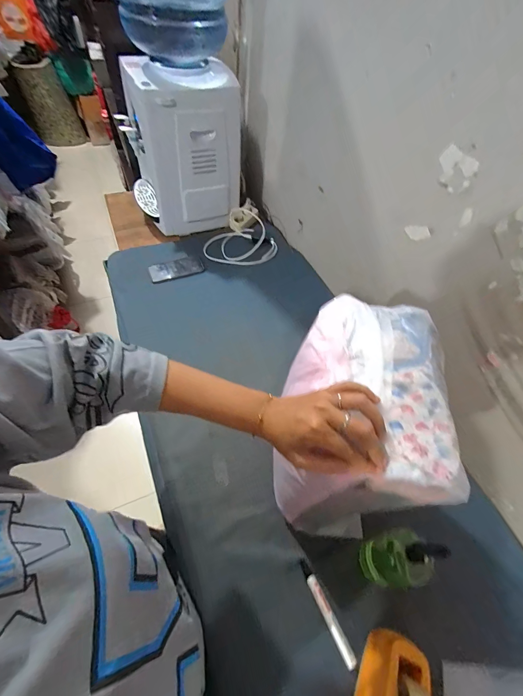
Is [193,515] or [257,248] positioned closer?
[193,515]

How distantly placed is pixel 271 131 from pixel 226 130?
0.472 m

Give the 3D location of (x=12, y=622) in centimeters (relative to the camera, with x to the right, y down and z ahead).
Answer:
(-13.3, 14.7, 17.2)

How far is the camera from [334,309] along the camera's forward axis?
1.418ft

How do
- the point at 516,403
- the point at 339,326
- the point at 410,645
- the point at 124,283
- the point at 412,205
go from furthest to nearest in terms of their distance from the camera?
the point at 124,283
the point at 412,205
the point at 516,403
the point at 410,645
the point at 339,326

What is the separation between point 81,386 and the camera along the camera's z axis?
0.318m

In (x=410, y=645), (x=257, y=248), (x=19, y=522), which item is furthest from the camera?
(x=257, y=248)

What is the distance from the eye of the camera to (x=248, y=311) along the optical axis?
1.096 meters

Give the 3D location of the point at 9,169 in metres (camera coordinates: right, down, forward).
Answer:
(-0.952, -0.676, 1.215)

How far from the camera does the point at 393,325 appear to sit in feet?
1.314

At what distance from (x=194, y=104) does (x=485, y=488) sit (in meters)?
1.174

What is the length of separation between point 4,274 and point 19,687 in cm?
175.8

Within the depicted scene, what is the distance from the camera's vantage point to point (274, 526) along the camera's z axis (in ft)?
1.920

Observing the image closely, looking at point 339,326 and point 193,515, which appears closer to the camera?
point 339,326

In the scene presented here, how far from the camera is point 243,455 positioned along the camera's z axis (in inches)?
25.72

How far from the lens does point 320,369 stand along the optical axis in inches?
16.02

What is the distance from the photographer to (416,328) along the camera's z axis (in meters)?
0.398

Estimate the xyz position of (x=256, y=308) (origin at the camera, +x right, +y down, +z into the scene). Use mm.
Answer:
(-15, -137, 1095)

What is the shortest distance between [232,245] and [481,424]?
868mm

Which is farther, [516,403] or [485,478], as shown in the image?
[485,478]

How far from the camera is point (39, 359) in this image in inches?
11.62

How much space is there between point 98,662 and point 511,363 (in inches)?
24.58

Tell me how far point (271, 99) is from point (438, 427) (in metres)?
1.361
